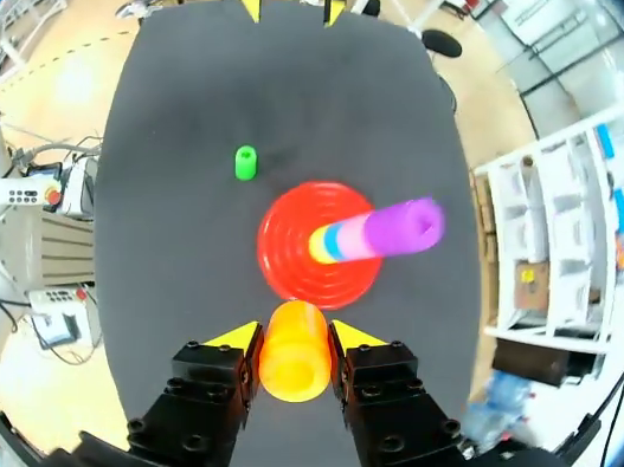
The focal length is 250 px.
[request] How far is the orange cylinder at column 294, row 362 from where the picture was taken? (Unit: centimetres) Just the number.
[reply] 8.6
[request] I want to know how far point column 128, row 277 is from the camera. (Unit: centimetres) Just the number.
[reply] 27.1
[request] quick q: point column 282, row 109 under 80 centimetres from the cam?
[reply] Yes.
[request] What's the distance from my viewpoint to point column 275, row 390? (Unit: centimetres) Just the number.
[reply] 8.8
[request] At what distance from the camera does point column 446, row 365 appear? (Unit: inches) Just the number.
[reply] 14.7
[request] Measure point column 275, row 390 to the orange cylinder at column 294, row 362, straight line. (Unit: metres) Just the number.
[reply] 0.018
